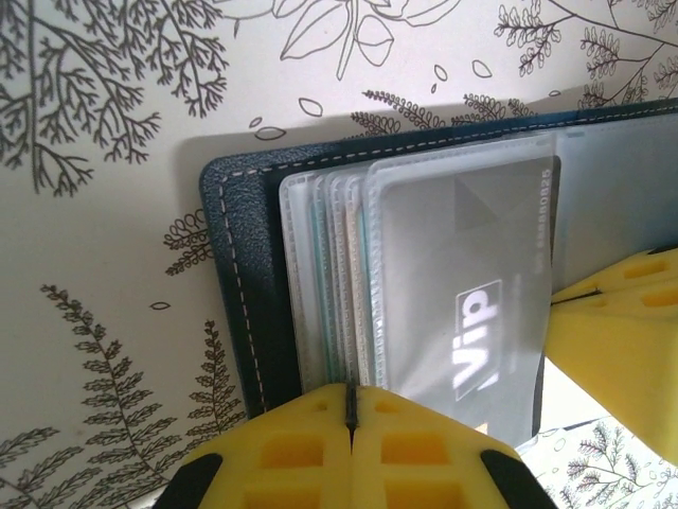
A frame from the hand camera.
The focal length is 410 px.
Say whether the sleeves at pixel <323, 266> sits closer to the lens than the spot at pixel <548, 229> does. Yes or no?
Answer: Yes.
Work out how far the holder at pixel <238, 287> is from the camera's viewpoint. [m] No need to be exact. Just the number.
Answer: 0.08
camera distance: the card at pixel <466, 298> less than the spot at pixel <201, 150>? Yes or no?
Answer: No.
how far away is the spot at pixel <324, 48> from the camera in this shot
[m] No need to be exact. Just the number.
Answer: 0.08
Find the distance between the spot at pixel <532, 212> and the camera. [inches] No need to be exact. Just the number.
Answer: 4
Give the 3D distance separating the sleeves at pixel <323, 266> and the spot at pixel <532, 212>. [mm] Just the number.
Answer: 57
